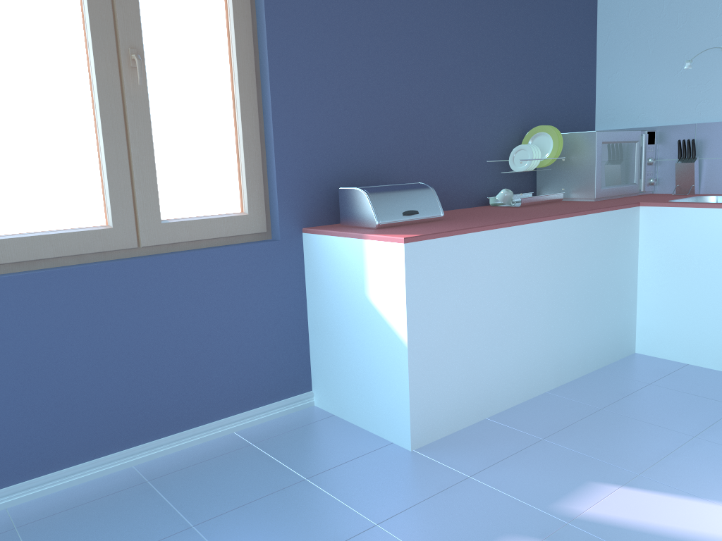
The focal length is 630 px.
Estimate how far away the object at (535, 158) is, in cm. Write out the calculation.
Endpoints: (532, 144), (532, 170)
Real size ≈ 13.1 cm
Size in the image = 170 - 144 = 26 px
Distance from the camera = focal length * real size / size in the image = 630 * 13.1 / 26 = 317.4 cm
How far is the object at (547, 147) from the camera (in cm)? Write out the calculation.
Endpoints: (532, 128), (554, 162)
Real size ≈ 20.6 cm
Size in the image = sqrt((554 - 532)^2 + (162 - 128)^2) = 40 px
Distance from the camera = focal length * real size / size in the image = 630 * 20.6 / 40 = 324.4 cm
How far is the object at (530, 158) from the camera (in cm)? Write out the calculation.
Endpoints: (530, 144), (530, 170)
Real size ≈ 13.0 cm
Size in the image = 170 - 144 = 26 px
Distance from the camera = focal length * real size / size in the image = 630 * 13.0 / 26 = 315.0 cm
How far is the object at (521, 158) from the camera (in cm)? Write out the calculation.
Endpoints: (521, 144), (521, 171)
Real size ≈ 13.5 cm
Size in the image = 171 - 144 = 27 px
Distance from the camera = focal length * real size / size in the image = 630 * 13.5 / 27 = 315.0 cm
